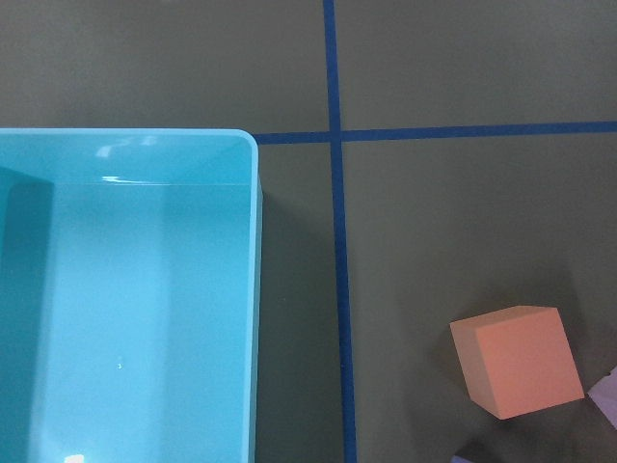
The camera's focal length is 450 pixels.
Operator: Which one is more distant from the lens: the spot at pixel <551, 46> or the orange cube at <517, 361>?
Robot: The spot at pixel <551, 46>
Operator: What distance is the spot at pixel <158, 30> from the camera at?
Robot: 16.1 inches
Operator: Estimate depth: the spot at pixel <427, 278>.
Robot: 14.7 inches
